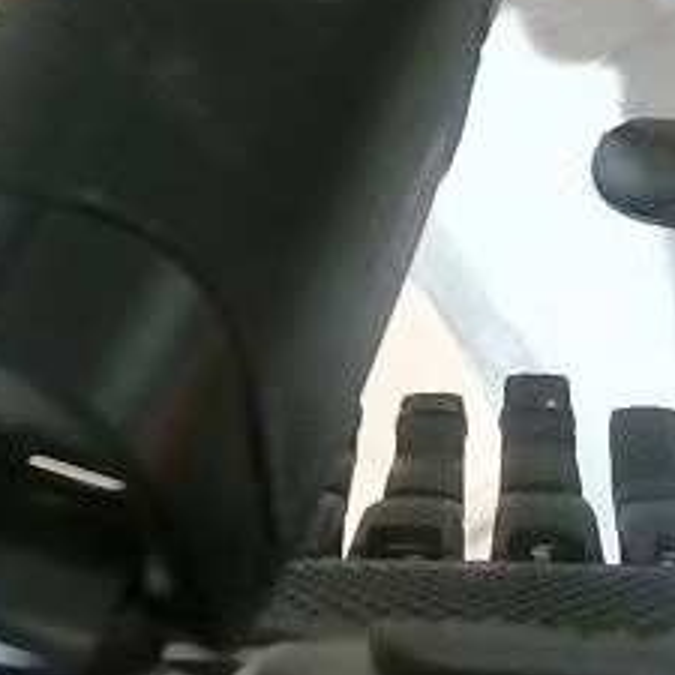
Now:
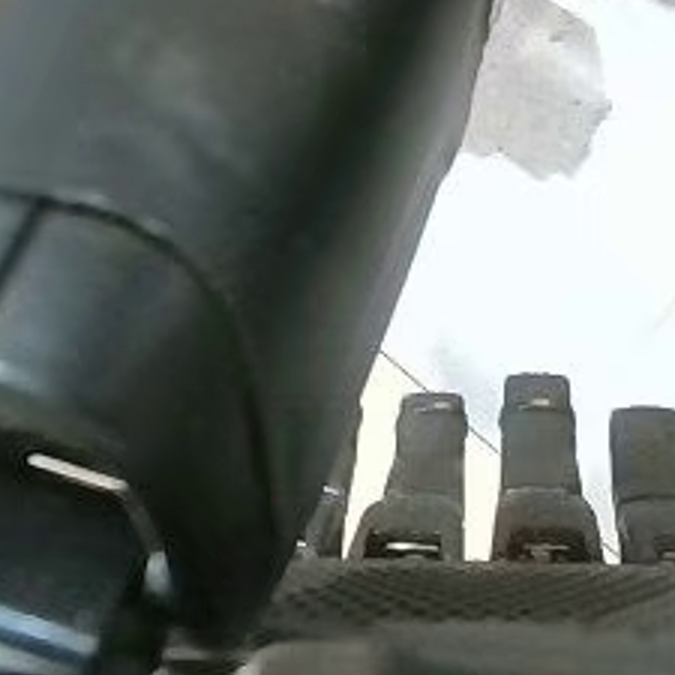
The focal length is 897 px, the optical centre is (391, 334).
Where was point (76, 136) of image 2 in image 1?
moved
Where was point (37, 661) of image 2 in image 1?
moved
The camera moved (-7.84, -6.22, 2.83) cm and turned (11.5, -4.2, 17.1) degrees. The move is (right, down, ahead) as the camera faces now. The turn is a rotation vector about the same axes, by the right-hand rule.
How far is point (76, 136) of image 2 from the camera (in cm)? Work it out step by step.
Match in image 1: it moved, so can't triangulate
Depth by eye ≈ 5.3 cm
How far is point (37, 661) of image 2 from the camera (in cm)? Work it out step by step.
Match in image 1: it moved, so can't triangulate
Depth by eye ≈ 5.2 cm
